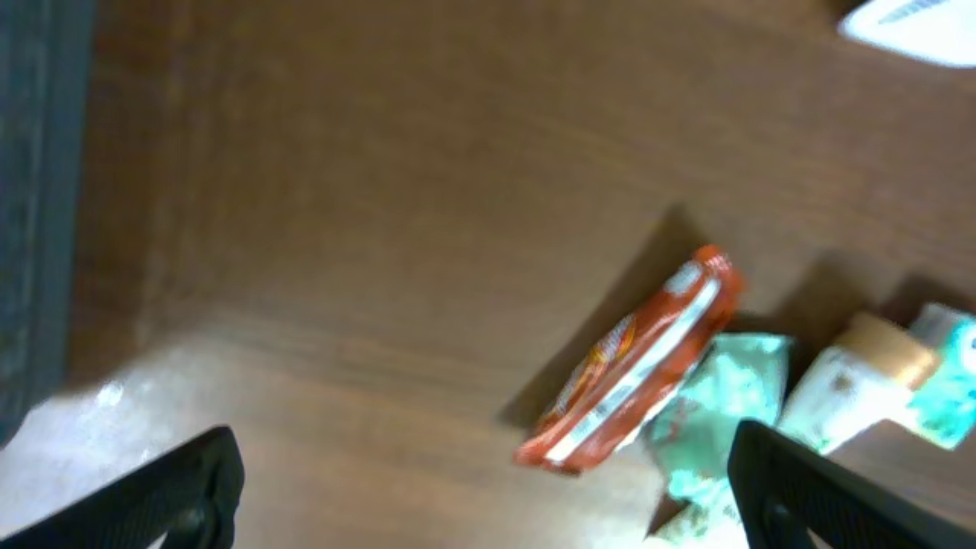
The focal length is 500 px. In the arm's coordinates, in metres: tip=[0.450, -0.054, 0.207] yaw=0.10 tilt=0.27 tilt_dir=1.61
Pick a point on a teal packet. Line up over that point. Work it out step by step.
Teal packet: at (940, 418)
Spot straight below the gripper: (482, 266)
Offset right in the picture ≈ 0.286 m
Offset up in the picture ≈ -0.090 m
Picture right, in the arm's axes = (cos(yaw), sin(yaw)) = (cos(0.10), sin(0.10)) = (0.995, 0.100)
Picture up, in the arm's axes = (-sin(yaw), cos(yaw)) = (-0.100, 0.995)
Move = offset right · picture right + offset up · picture up = 0.286 · (0.995, 0.100) + (-0.090) · (-0.100, 0.995) = (0.294, -0.061) m
Goal = tip + move = (0.450, -0.054) + (0.294, -0.061) = (0.744, -0.115) m
Distance to move = √(0.294² + (-0.061)²) = 0.300 m
Already lined up (within 0.02 m)? 0.300 ≥ 0.02, so no
